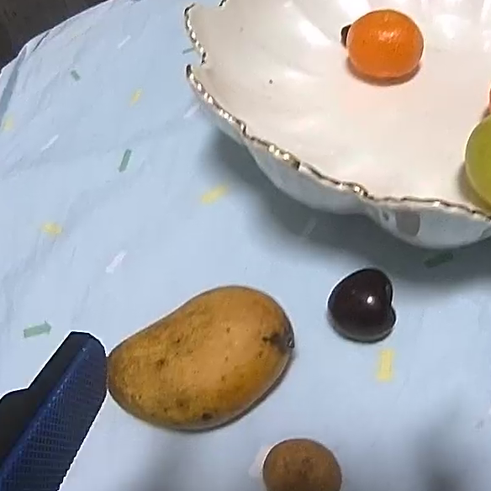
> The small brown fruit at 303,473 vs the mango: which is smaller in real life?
the small brown fruit
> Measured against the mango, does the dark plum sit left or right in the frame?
right
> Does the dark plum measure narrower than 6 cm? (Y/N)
Y
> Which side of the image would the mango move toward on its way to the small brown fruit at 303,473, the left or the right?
right
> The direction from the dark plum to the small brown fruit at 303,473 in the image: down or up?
down
